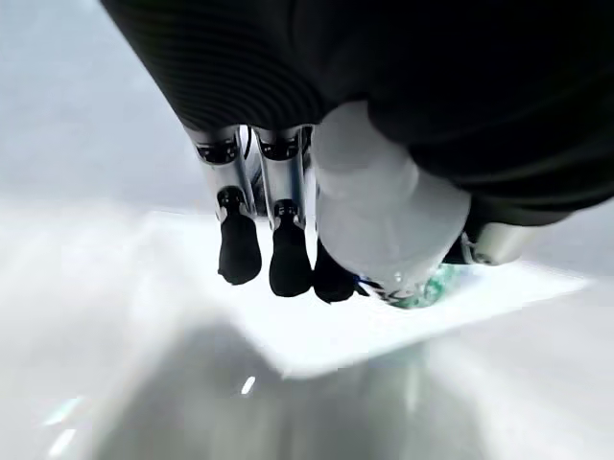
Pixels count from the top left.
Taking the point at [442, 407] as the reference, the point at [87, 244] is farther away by seven centimetres.
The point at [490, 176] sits six centimetres from the camera.
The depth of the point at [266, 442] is fourteen centimetres.
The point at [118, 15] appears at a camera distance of six centimetres.
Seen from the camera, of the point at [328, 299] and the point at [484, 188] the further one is the point at [328, 299].
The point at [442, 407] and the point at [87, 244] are twenty-six centimetres apart.
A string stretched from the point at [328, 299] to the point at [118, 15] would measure ten centimetres.
